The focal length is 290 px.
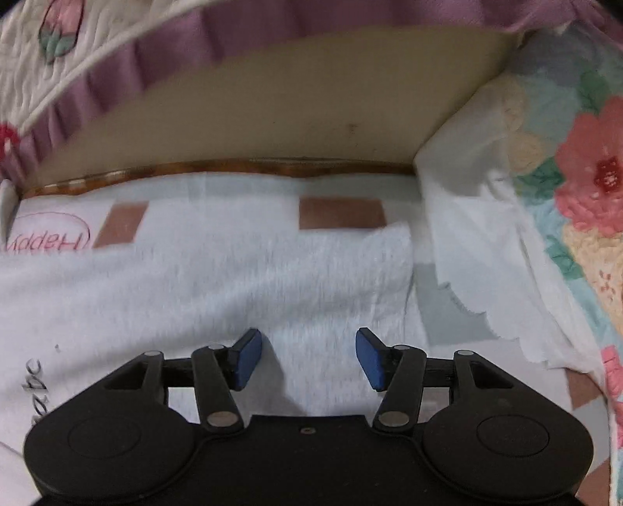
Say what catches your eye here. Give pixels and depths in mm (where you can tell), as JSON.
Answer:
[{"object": "floral quilt", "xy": [584, 187]}, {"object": "thin white cloth", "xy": [475, 249], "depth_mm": 198}]

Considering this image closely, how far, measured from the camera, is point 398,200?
24.0 centimetres

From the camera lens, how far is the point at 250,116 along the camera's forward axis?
215 millimetres

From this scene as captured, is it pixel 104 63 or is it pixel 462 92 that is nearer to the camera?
pixel 104 63

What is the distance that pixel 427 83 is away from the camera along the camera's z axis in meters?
0.186

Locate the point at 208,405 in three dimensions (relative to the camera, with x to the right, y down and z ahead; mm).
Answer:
(-24, 33, 61)

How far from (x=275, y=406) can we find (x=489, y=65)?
296mm

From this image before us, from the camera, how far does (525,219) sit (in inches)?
8.33

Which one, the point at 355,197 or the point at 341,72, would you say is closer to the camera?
the point at 341,72

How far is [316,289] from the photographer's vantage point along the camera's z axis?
0.172 meters

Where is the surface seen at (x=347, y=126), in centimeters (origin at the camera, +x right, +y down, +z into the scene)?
(3.5, -12.2, 22.7)

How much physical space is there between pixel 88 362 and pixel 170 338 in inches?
2.65

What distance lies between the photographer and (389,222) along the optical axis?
22.5 cm

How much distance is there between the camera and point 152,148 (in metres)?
0.232

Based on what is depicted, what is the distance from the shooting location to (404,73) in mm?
180

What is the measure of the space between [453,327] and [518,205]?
153 mm

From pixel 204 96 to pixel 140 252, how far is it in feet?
0.448

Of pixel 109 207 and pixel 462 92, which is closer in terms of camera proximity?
pixel 462 92
